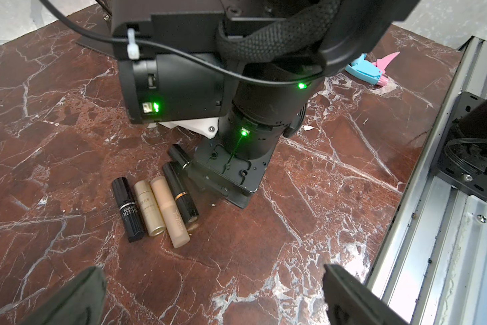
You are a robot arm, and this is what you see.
Could you tell me how far to the left or right the beige tube at (176, 229) is from the fingers?
40 millimeters to the left
Estimate the distance between the fingertips and the pale gold tube at (150, 210).
188 millimeters
how far is the beige tube at (176, 229) in front of gripper along the direction its pointing
129 millimeters
